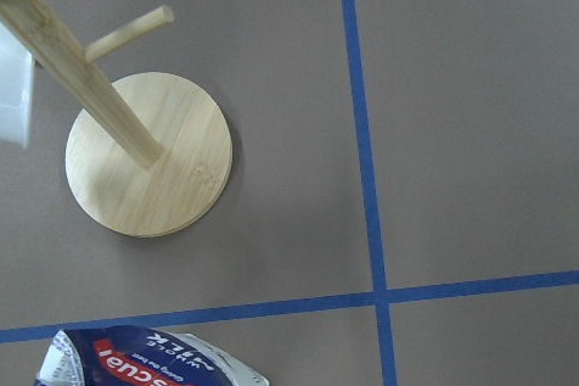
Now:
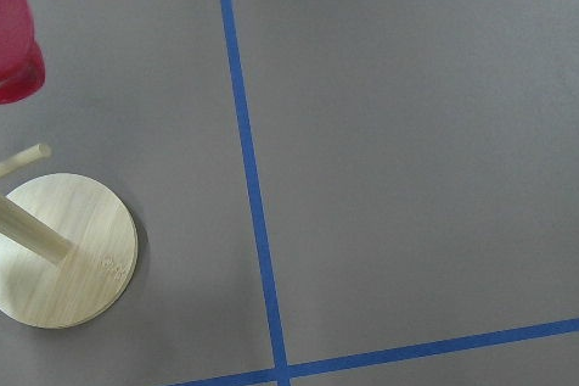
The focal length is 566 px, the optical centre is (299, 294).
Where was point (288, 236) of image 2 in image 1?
[395, 152]
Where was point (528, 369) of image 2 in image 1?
out of view
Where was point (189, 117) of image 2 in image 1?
[291, 17]
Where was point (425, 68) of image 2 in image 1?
out of view
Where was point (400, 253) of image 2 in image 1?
[518, 176]
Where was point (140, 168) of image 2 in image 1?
[237, 71]
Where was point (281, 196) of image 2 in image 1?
[389, 107]
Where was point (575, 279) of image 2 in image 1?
out of view
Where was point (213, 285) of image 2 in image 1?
[311, 200]
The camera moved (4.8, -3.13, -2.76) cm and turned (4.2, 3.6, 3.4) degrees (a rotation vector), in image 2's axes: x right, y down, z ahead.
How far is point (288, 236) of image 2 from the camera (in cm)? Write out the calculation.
Match in image 1: (395, 152)
Lens distortion: small
With the camera's turn undone = (395, 152) rotated by (-4.2, -3.6, -3.4) degrees = (350, 192)
Parallax in x = 350 - 288 = 62 px
Pixels from centre = 350 - 299 = 51 px
Depth = (focal length * move right - pixels from centre * move ahead) / parallax = (566 * 4.8 - 51 * (-2.76)) / 62 = (2716.8 - (-140.76)) / 62 = 2857.56 / 62 = 46.1 cm
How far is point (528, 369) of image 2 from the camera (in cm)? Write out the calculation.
Match in image 1: out of view, so can't triangulate
Depth ~ 43.8 cm
